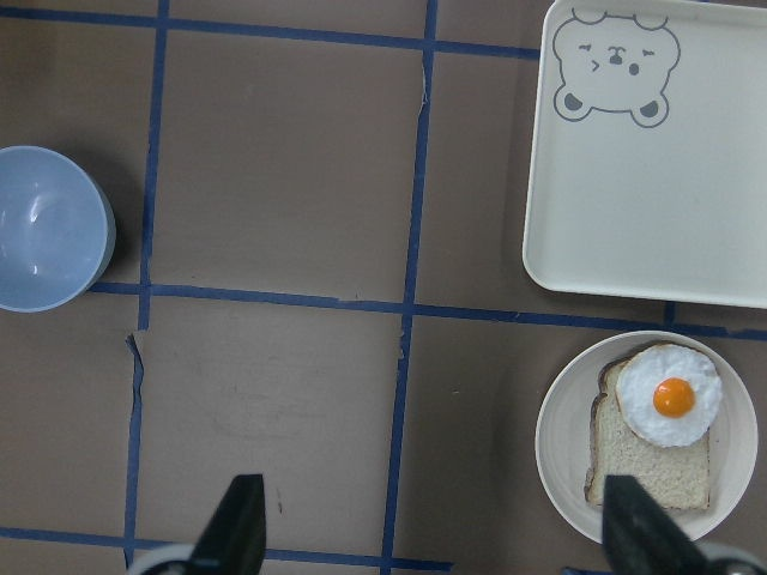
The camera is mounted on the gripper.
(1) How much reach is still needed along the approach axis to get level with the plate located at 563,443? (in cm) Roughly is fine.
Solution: 33 centimetres.
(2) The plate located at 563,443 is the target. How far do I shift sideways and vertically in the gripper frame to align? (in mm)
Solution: Right: 148 millimetres; down: 119 millimetres.
